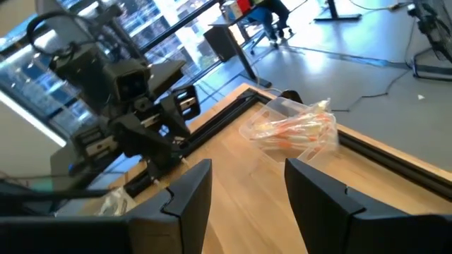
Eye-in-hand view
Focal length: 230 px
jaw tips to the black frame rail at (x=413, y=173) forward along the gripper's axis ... 20.9 centimetres
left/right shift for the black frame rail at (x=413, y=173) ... right by 27.3 centimetres
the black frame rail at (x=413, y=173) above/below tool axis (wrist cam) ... down by 13.6 centimetres
